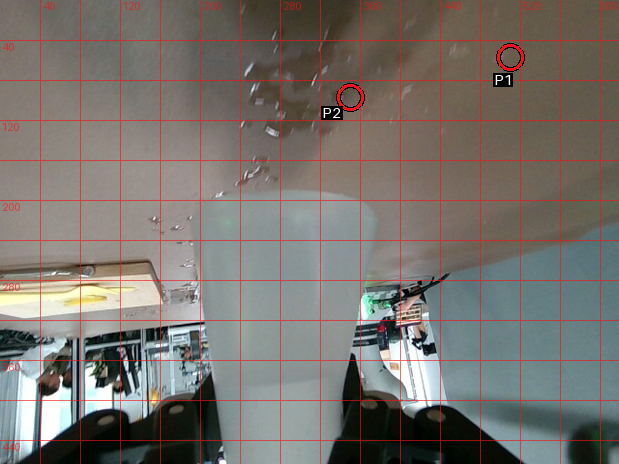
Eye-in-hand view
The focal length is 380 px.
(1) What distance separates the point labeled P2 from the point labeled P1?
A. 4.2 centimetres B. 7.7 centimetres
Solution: B
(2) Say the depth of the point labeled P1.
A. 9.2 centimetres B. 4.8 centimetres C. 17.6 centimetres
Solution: C
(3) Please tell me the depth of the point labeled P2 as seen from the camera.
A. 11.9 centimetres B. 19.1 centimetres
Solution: B
